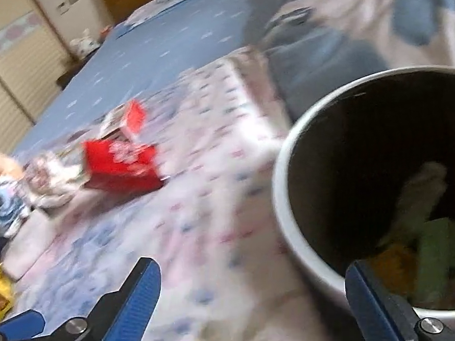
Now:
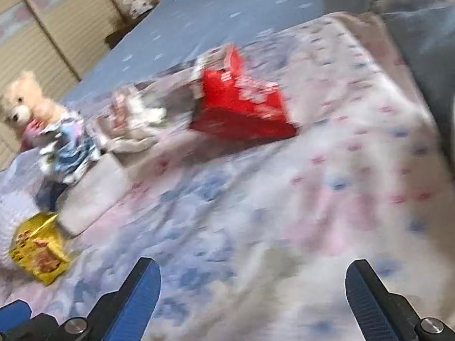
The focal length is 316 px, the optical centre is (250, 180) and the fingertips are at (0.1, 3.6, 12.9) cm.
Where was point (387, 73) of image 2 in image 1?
[260, 112]
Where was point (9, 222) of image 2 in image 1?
out of view
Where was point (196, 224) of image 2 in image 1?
[92, 266]
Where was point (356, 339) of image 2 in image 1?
out of view
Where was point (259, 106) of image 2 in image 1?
[132, 166]
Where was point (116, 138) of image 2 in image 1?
[42, 195]
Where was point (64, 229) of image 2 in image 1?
[9, 274]
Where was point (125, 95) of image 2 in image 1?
[44, 159]
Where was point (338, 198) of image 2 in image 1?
[183, 240]
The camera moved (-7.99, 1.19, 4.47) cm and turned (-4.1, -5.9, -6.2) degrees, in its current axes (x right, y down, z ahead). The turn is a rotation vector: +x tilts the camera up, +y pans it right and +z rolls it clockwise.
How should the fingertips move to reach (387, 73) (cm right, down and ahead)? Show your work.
Same point in image 1: (260, 112)
Lens distortion: too large to triangulate
Depth ≈ 27.7 cm
Right of the camera ≈ 13.4 cm
Down from the camera ≈ -10.5 cm
Offset = (right, down, depth) - fingertips = (13.4, -10.5, 27.7) - (0.1, 3.6, 12.9) = (13.3, -14.1, 14.8) cm
If I closed now, would that point be between the fingertips? no
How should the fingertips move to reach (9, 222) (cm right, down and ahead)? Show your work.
Same point in image 1: out of view, so can't triangulate
Depth ≈ 24.2 cm
Right of the camera ≈ -23.8 cm
Down from the camera ≈ 4.2 cm
Offset = (right, down, depth) - fingertips = (-23.8, 4.2, 24.2) - (0.1, 3.6, 12.9) = (-23.9, 0.6, 11.3) cm
If I closed now, would that point be between the fingertips? no
